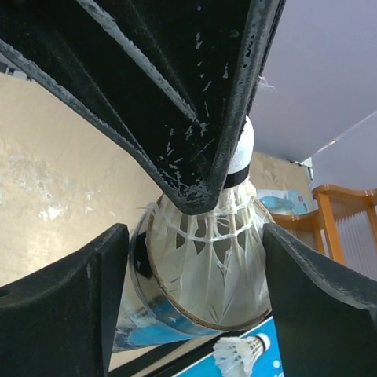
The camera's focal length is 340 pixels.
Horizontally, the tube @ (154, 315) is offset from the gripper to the left.
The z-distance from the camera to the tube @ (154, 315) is 14 cm.
